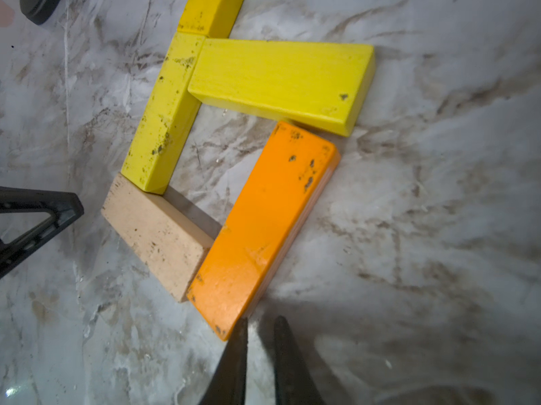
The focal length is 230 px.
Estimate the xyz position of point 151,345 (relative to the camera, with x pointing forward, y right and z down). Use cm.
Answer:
(12.8, -6.8, 7.7)

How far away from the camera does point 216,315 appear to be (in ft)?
0.32

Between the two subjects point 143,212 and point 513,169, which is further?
point 143,212

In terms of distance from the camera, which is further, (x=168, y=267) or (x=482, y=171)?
(x=168, y=267)

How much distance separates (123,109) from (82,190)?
2.89 inches

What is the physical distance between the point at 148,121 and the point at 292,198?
4.11 inches

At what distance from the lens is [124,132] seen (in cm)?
17.0

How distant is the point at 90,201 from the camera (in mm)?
178

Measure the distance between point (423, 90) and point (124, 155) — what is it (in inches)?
7.28

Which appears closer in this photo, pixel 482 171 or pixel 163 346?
pixel 482 171

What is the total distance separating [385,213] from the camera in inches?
3.43

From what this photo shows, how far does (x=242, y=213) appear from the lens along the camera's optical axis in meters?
0.10

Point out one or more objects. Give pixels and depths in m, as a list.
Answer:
- orange block [265,225]: 0.092 m

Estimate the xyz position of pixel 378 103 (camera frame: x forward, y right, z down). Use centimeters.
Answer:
(9.4, 4.4, -3.7)

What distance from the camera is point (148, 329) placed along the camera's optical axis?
13.1 centimetres

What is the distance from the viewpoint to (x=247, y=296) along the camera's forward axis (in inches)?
3.59

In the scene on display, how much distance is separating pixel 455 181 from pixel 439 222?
0.045 ft

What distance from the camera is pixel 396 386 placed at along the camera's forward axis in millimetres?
79
